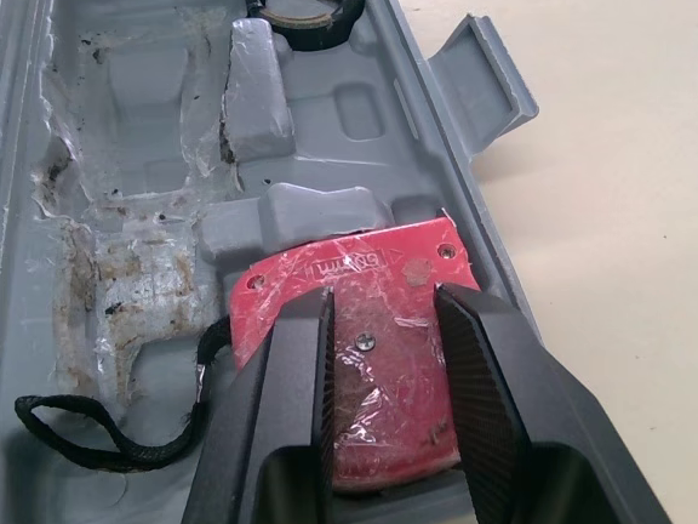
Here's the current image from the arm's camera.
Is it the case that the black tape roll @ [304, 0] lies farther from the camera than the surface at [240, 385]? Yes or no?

Yes

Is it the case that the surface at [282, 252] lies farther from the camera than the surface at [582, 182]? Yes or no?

No

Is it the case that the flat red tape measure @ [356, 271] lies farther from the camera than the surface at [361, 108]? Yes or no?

No

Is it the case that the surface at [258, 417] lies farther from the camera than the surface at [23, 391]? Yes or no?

No

